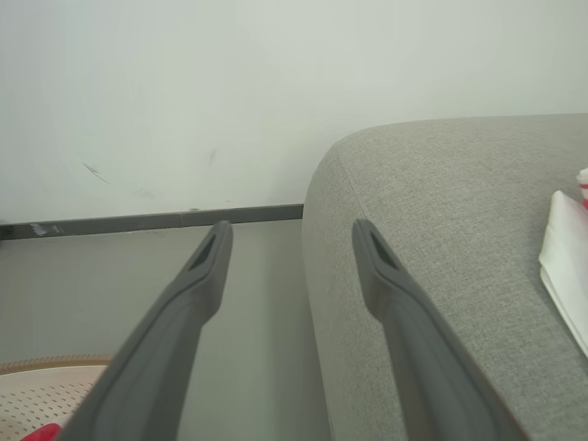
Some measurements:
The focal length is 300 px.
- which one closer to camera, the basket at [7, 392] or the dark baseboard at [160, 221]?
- Pretty sure it's the basket.
